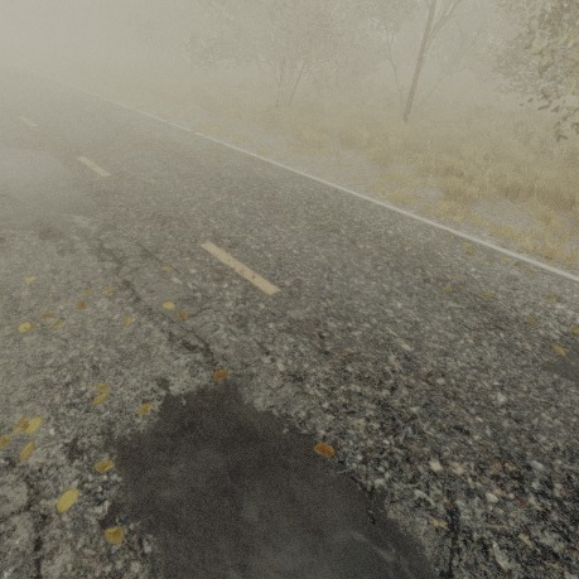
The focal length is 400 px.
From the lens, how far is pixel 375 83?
19625 mm

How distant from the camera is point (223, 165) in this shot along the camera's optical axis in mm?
8657

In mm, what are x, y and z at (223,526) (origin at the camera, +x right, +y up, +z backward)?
(-435, -1510, -2729)

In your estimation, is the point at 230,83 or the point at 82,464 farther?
the point at 230,83

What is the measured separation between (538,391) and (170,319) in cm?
355

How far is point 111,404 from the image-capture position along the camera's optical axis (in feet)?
11.1

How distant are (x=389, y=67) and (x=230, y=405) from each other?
3145 centimetres

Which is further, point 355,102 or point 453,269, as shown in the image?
point 355,102

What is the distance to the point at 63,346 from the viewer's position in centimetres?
388

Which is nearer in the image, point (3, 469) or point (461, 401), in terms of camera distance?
point (3, 469)

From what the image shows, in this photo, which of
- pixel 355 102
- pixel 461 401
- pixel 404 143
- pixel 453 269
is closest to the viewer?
pixel 461 401

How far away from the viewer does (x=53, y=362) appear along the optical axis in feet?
12.2

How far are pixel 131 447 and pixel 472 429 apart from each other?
2.68 m

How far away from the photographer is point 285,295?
4.76 meters

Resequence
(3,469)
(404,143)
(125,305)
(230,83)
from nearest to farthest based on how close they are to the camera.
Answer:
1. (3,469)
2. (125,305)
3. (404,143)
4. (230,83)

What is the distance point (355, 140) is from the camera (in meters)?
11.2

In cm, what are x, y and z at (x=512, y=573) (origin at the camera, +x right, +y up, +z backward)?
(131, -166, -268)

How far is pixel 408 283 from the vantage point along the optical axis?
17.1 feet

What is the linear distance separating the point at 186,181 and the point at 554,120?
12.7m

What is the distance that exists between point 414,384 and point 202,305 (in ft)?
7.53

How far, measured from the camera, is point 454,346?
4.30m

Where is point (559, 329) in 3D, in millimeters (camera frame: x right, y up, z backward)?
(2930, -411, -4716)

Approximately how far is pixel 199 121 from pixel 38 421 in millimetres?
11961
